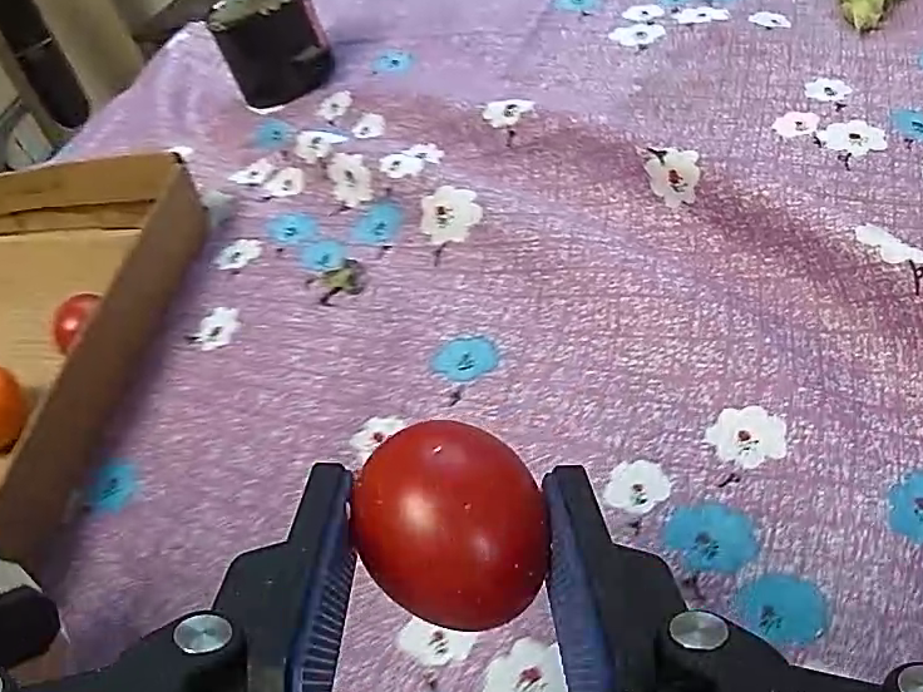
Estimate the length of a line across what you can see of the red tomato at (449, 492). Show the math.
Real span ≈ 3.1 cm
Edge pixels: (449, 420), (449, 627)
Apparent span = 627 - 420 = 207 px
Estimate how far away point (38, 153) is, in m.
2.104
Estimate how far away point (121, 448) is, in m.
0.256
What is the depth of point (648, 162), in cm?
25.4
